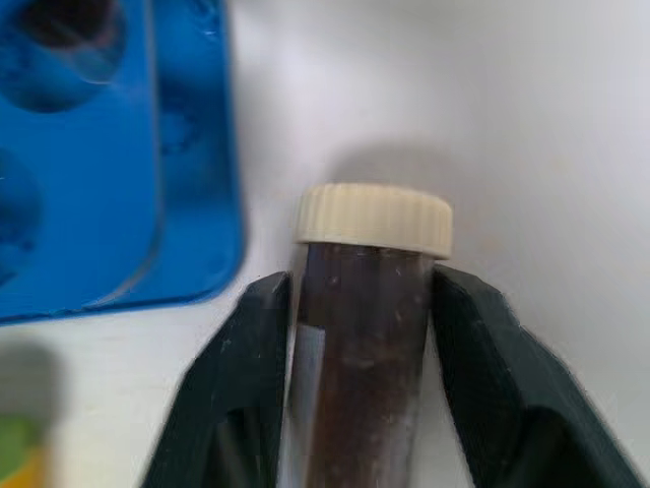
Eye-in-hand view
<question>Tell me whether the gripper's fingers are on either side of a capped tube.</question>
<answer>Yes, a capped tube sits between the two fingers.</answer>
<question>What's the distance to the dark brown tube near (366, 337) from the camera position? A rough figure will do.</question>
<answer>Approx. 8 centimeters</answer>
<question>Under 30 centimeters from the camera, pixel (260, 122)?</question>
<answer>Yep</answer>
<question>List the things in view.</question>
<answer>A dark tube with a cream cap, two black gripper fingers, a blue rack with round holes holding something dark, and part of a green and yellow object on a white surface.</answer>
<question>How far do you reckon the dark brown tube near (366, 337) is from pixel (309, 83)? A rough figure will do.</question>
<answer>Approx. 7 centimeters</answer>
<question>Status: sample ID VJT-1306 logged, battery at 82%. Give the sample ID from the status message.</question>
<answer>VJT-1306</answer>
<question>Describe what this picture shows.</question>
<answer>A gripper's two black fingers are around a dark brown tube with a cream ridged cap, above a white surface with a blue rack at the upper left and a green and yellow object at the lower left.</answer>
